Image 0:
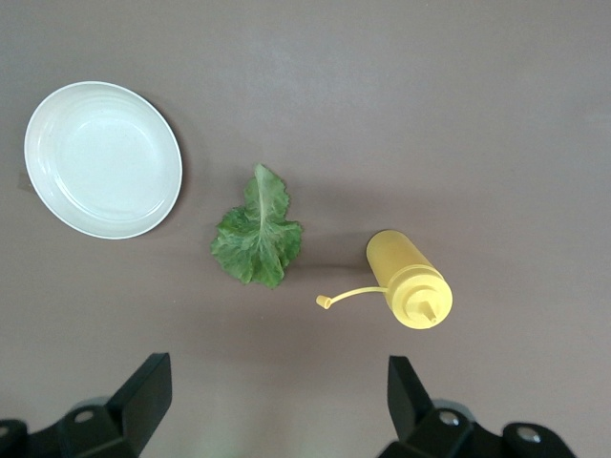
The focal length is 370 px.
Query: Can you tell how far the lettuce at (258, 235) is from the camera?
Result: 19.7 in or so.
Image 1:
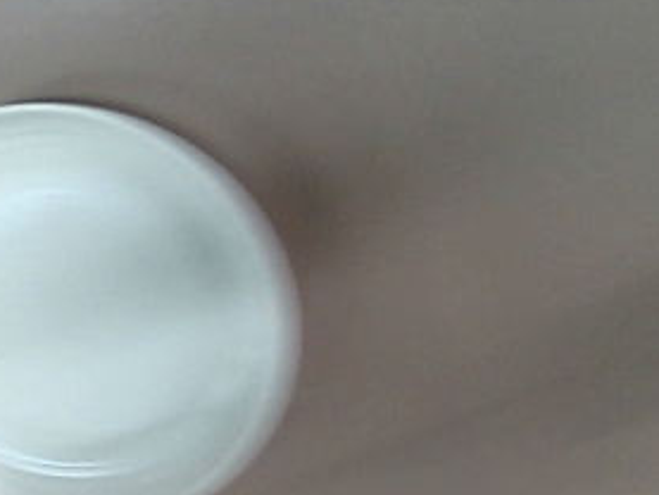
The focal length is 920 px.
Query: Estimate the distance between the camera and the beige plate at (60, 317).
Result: I'd say 15.7 in.
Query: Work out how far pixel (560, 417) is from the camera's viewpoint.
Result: The depth is 17.4 in.
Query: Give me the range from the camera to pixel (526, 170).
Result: Roughly 15.8 in from the viewpoint.
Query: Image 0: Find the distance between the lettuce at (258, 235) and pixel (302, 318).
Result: Around 5.9 in, point to point.
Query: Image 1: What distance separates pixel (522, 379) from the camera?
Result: Somewhere near 17.0 in.
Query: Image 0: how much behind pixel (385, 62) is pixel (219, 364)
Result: Roughly 4.6 in.
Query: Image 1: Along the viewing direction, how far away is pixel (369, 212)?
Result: Depth: 15.8 in.
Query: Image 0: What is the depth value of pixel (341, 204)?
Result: Roughly 20.0 in from the viewpoint.
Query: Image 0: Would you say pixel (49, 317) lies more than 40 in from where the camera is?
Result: no
